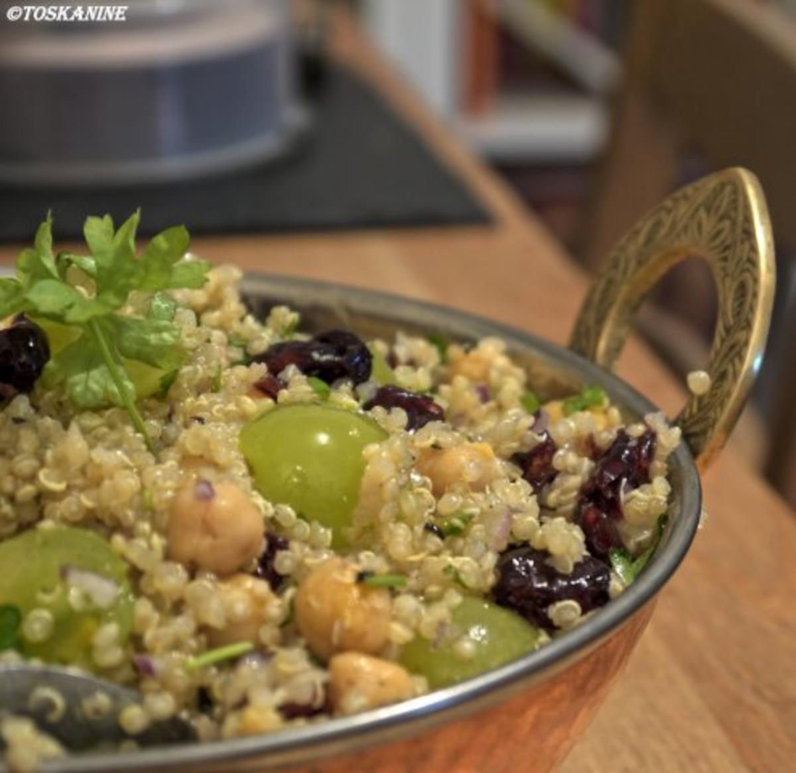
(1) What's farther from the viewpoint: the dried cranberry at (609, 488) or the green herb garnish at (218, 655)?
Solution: Farther: the dried cranberry
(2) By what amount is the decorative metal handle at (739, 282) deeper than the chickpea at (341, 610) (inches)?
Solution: By about 2.2 inches.
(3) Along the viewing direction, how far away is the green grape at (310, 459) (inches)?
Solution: Maybe 11.0 inches.
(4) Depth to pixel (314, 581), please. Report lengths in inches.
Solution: About 10.3 inches from the camera.
